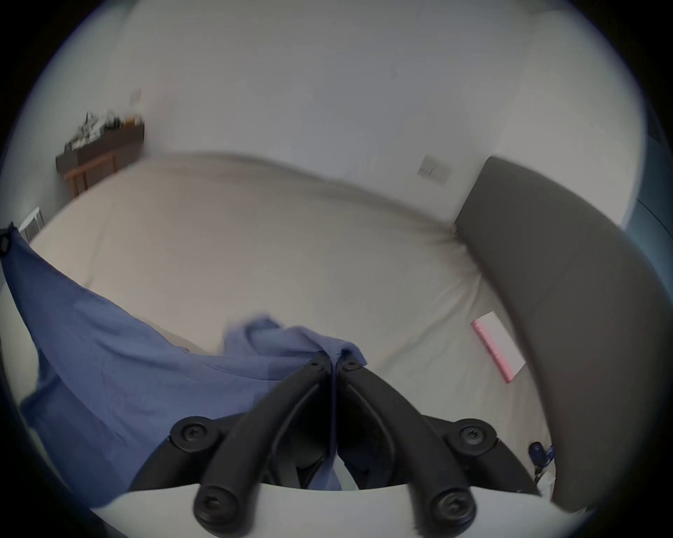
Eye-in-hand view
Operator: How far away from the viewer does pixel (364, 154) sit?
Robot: 91.2 centimetres.
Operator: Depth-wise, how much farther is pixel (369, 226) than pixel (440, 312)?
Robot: 23.8 centimetres.
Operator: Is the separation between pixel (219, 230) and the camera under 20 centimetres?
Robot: No.
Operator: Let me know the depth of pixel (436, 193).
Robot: 98.9 centimetres.
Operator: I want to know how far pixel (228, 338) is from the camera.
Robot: 27.5 centimetres.
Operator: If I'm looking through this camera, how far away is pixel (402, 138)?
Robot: 83.0 centimetres.
